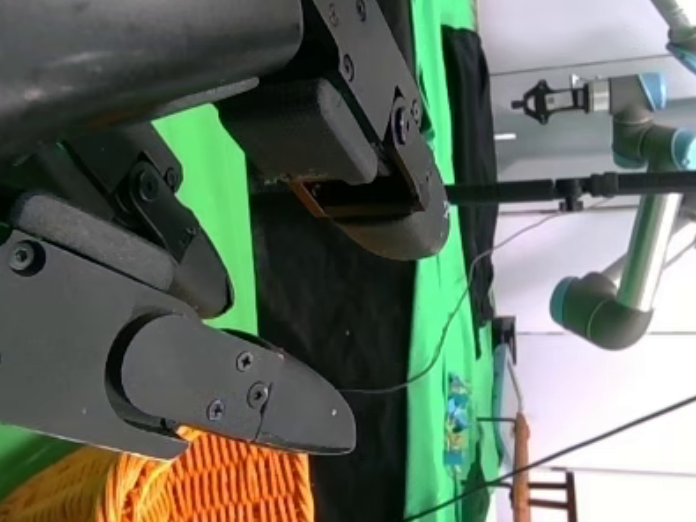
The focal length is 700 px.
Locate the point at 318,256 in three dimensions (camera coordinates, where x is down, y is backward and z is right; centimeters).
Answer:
(-0.5, -83.6, -3.7)

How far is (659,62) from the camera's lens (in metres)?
1.671

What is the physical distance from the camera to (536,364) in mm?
1947

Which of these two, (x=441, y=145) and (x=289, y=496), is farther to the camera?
(x=441, y=145)

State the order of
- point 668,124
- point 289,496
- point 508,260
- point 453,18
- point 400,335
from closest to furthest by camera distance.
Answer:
point 289,496, point 400,335, point 453,18, point 668,124, point 508,260

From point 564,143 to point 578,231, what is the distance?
35.2 cm

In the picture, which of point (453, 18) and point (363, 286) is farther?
point (453, 18)

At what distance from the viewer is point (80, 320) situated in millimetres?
85

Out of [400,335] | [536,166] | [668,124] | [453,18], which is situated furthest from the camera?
[536,166]

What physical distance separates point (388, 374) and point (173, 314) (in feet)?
2.474

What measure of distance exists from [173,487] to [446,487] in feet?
1.860

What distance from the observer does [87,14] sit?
0.211 ft

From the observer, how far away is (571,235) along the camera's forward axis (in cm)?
181.9

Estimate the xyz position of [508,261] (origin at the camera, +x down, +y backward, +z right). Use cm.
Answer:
(0.2, -187.9, 42.7)

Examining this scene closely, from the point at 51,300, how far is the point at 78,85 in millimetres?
29

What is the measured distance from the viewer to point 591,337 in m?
1.424

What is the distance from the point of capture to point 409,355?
0.826 meters

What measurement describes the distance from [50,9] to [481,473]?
3.868 ft

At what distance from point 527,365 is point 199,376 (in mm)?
1945

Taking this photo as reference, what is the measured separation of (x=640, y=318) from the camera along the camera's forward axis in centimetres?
134.8

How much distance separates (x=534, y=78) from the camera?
5.791ft

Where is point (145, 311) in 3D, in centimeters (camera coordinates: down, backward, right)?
(0.7, -9.2, -2.7)

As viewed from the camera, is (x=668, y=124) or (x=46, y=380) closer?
(x=46, y=380)
